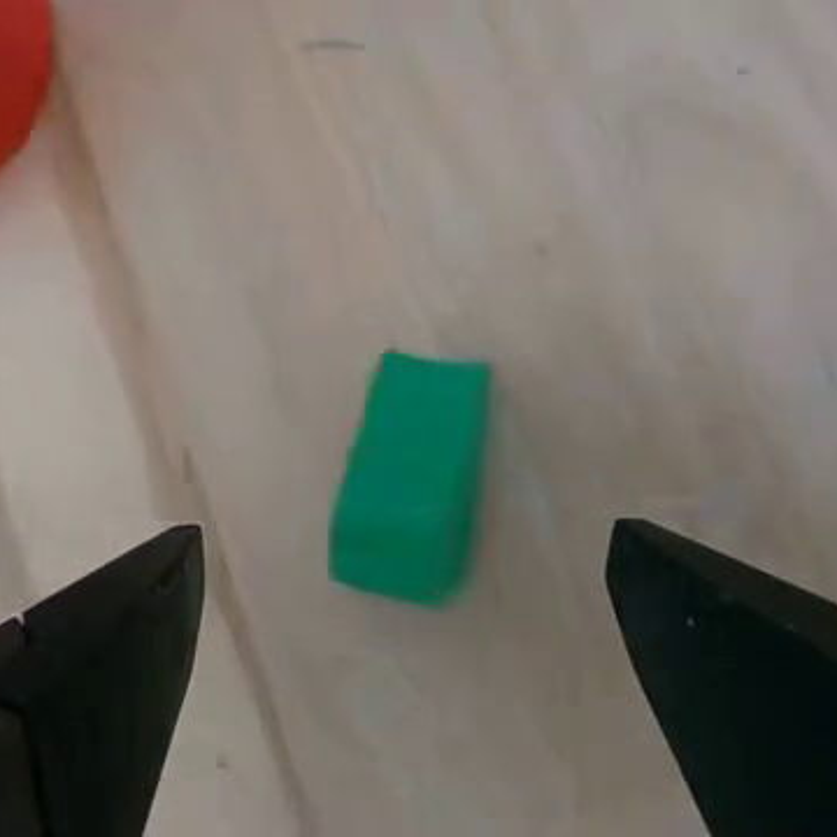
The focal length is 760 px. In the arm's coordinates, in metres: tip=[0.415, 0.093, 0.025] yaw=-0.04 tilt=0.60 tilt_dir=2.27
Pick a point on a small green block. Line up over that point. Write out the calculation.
Small green block: at (410, 475)
Spot straight below the gripper: (406, 551)
Offset right in the picture ≈ 0.001 m
Offset up in the picture ≈ 0.011 m
Picture right, in the arm's axes = (cos(yaw), sin(yaw)) = (cos(-0.04), sin(-0.04)) = (0.999, -0.040)
Picture up, in the arm's axes = (-sin(yaw), cos(yaw)) = (0.040, 0.999)
Move = offset right × picture right + offset up × picture up = 0.001 × (0.999, -0.040) + 0.011 × (0.040, 0.999) = (0.001, 0.011) m
New position = tip + move = (0.415, 0.093) + (0.001, 0.011) = (0.416, 0.104) m
Length of the move = √(0.001² + 0.011²) = 0.011 m
Already lined up (within 0.02 m)? 0.011 < 0.02, so yes
